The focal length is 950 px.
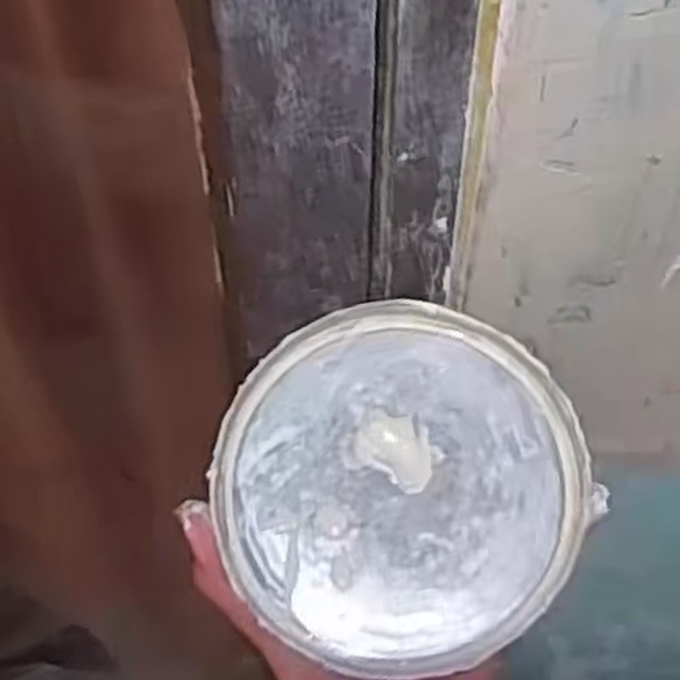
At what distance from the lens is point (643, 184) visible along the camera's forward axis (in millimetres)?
419

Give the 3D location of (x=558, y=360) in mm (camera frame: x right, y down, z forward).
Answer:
(119, 12, 516)

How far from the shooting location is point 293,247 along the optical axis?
470 millimetres

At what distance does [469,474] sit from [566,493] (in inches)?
1.65

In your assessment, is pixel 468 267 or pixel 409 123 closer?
pixel 409 123

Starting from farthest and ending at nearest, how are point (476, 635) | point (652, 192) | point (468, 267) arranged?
1. point (468, 267)
2. point (652, 192)
3. point (476, 635)

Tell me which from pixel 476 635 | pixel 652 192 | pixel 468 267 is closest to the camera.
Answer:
pixel 476 635

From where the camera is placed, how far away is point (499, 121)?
15.49 inches

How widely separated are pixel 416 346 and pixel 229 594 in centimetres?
12.8

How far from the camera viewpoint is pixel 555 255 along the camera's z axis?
18.04 inches

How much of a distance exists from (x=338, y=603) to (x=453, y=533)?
0.053 meters

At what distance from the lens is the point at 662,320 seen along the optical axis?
49.7 cm

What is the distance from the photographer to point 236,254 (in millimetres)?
481

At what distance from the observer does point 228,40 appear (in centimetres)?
37.7

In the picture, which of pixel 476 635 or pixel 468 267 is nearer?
pixel 476 635

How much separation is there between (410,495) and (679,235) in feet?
0.592

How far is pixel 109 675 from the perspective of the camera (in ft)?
4.697

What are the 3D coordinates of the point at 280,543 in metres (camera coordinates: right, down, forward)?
(-0.023, 0.080, 0.396)

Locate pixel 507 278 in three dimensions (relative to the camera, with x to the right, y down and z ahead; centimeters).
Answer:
(8.4, -3.0, 47.2)

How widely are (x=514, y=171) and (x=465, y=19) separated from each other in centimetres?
8.1

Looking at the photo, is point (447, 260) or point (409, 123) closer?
point (409, 123)

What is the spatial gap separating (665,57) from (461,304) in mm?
166

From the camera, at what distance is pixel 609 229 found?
443 mm
